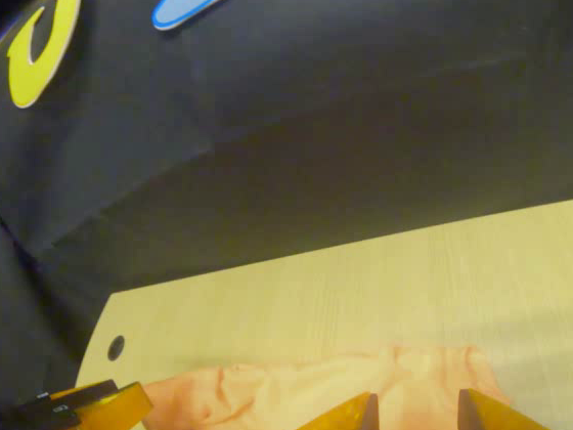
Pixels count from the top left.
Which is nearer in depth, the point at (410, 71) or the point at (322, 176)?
The point at (410, 71)
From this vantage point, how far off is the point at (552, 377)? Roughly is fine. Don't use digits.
Eighteen centimetres
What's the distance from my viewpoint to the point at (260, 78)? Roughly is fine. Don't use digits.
Thirty-nine centimetres
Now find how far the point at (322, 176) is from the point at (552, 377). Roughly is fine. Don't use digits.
Forty centimetres
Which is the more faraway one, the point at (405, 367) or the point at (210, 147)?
The point at (210, 147)
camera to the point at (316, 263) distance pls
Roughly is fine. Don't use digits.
Forty-nine centimetres
